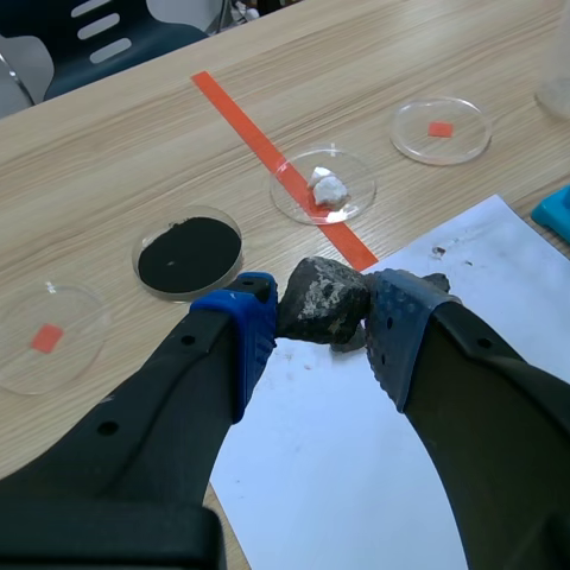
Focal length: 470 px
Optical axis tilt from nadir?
34 degrees.
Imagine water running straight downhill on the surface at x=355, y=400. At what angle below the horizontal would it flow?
0 degrees.
